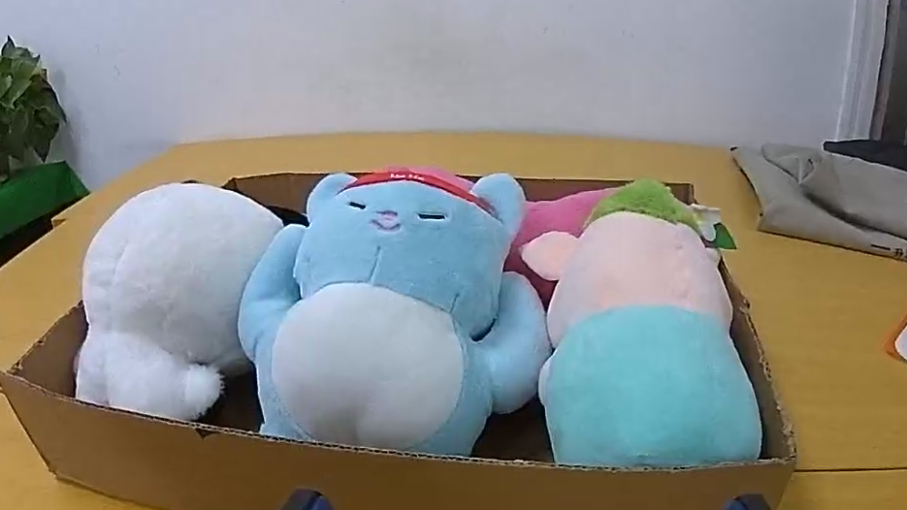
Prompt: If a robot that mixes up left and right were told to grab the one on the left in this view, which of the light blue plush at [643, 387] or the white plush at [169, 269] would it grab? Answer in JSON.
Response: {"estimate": "the light blue plush"}

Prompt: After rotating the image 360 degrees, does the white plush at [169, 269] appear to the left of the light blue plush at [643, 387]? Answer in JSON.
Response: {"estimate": "yes"}

